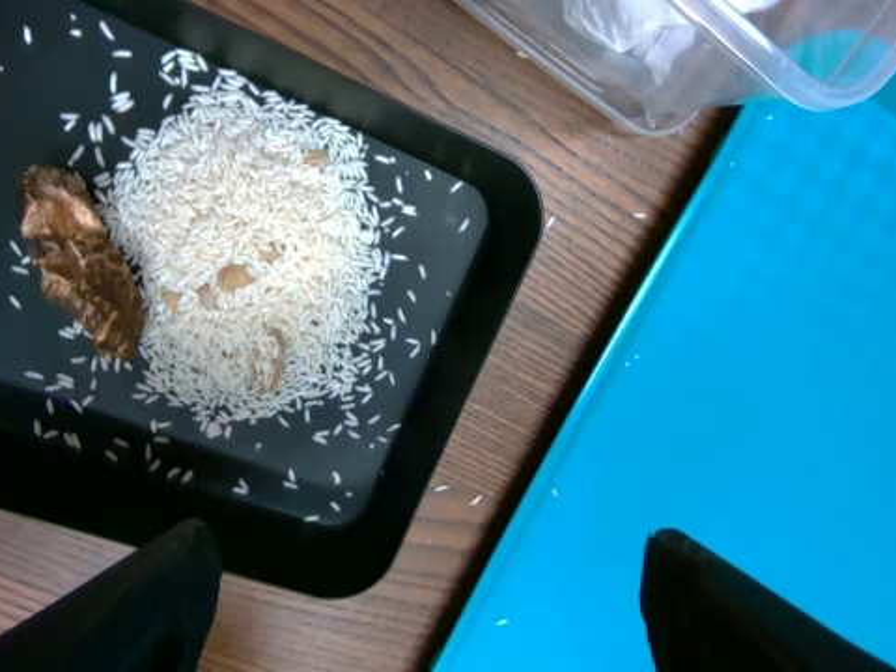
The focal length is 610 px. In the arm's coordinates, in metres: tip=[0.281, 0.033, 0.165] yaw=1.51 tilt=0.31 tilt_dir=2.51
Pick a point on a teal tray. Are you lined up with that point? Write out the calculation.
Teal tray: pixel (798, 422)
Spot straight below the gripper: (362, 340)
Gap right in the image ≈ 0.219 m
Gap up in the image ≈ -0.047 m
Image right, in the arm's axes = (cos(yaw), sin(yaw)) = (cos(1.51), sin(1.51)) = (0.061, 0.998)
Image up, in the arm's axes = (-sin(yaw), cos(yaw)) = (-0.998, 0.061)
Move = gap right × image right + gap up × image up = 0.219 × (0.061, 0.998) + (-0.047) × (-0.998, 0.061) = (0.060, 0.216) m
Goal = tip + move = (0.281, 0.033) + (0.060, 0.216) = (0.341, 0.249) m
Length of the move = √(0.060² + 0.216²) = 0.224 m
Lined up (within 0.02 m)? 0.224 ≥ 0.02, so no
